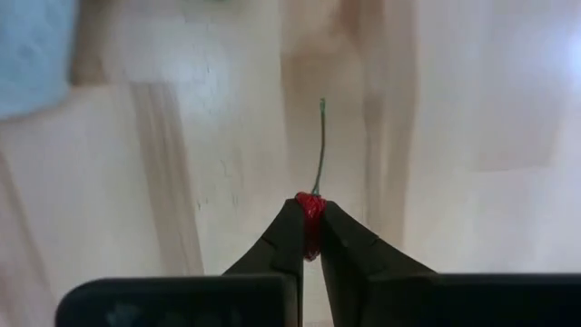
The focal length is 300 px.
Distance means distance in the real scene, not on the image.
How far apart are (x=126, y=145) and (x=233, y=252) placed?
6.8 centimetres

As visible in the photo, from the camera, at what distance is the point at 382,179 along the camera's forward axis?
141mm

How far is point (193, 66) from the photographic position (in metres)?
0.122

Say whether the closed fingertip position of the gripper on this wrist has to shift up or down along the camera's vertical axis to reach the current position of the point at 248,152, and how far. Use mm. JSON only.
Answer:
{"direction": "up", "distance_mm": 23}

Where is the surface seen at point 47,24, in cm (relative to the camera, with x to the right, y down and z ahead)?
(-7.8, -4.5, 9.4)

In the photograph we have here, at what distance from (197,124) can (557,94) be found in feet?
0.546

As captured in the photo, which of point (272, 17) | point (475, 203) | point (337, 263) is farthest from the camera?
point (475, 203)

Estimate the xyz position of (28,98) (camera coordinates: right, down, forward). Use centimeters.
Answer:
(-8.9, -2.2, 10.1)

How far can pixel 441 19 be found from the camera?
0.413 ft

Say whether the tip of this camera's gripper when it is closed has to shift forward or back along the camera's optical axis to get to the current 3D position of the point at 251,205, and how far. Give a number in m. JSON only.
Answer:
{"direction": "forward", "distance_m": 0.029}

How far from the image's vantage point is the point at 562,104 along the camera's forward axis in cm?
13.9

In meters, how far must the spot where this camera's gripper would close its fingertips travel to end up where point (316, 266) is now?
0.051

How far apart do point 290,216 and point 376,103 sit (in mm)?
71

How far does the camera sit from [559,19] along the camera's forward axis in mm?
130

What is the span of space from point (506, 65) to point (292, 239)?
12.9 centimetres

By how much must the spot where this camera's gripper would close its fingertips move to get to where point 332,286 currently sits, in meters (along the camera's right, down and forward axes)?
(0.002, 0.017, -0.025)

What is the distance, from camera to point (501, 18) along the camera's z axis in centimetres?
12.8

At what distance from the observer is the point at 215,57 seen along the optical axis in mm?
122

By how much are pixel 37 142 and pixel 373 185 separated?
147 mm

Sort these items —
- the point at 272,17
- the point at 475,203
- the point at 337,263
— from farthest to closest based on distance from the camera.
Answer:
1. the point at 475,203
2. the point at 272,17
3. the point at 337,263

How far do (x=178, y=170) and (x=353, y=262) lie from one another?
9.3 cm

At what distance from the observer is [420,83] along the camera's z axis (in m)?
0.131

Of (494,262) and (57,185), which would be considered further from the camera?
(494,262)

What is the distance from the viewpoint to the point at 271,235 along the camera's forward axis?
77 millimetres

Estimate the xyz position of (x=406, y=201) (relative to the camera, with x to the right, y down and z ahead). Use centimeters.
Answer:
(5.7, 1.9, 14.4)

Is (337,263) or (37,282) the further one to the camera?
(37,282)

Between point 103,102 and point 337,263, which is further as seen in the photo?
point 103,102
